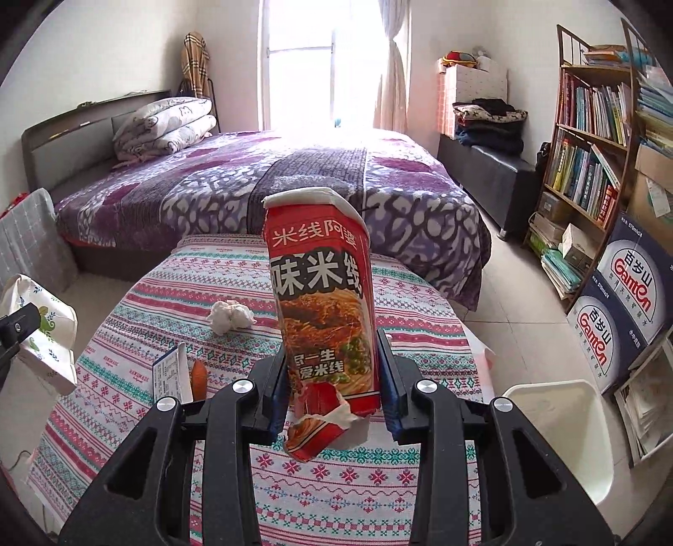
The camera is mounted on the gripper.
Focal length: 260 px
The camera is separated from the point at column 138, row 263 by 69 centimetres.
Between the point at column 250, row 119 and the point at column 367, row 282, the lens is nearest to the point at column 367, row 282.
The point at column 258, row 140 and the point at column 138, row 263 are 90 centimetres apart.
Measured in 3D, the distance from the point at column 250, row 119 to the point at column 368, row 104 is 120 centimetres.
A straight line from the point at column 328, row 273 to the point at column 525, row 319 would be 90 centimetres long.
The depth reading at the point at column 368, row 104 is 209 centimetres.
